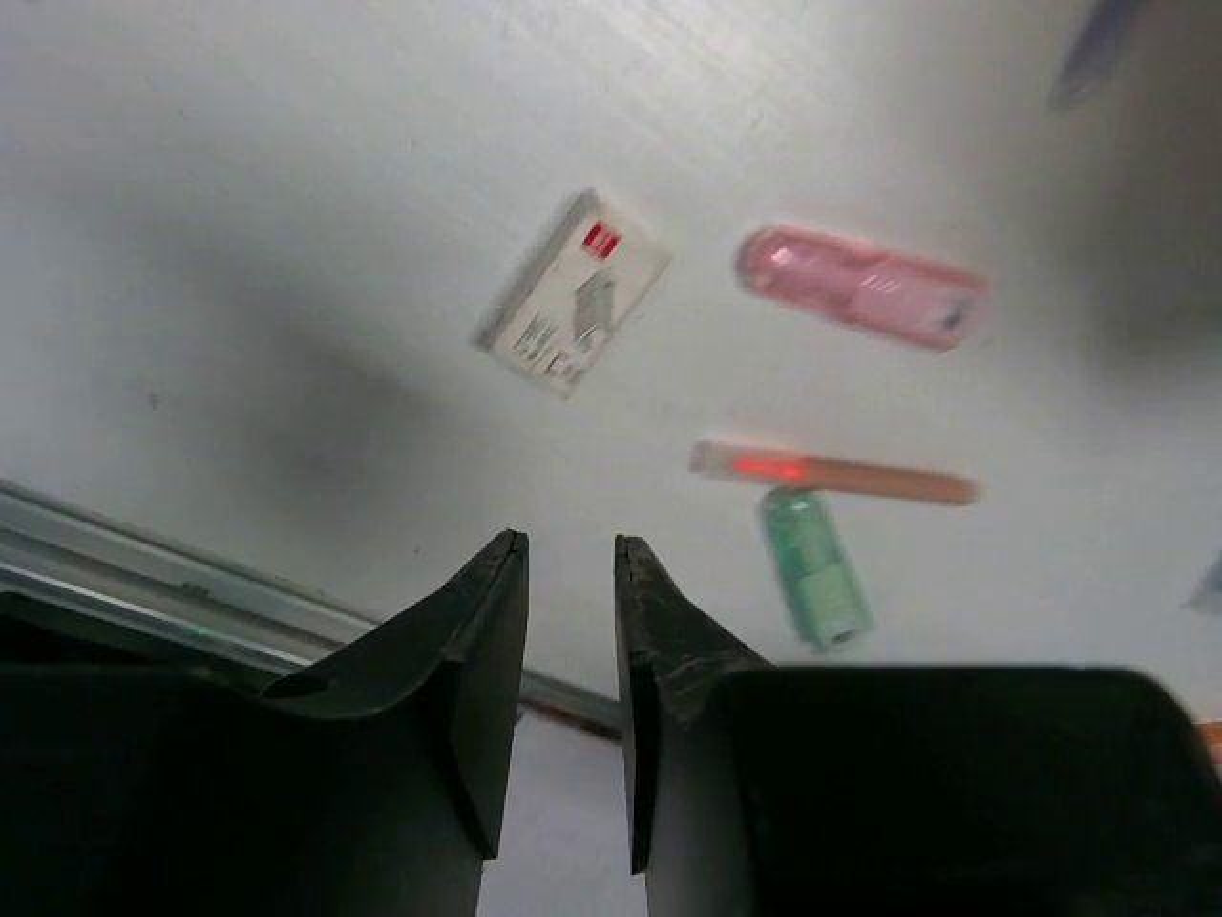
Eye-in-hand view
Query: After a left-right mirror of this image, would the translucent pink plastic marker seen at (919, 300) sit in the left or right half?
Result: Left.
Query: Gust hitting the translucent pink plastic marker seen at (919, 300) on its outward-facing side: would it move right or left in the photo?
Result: Left.
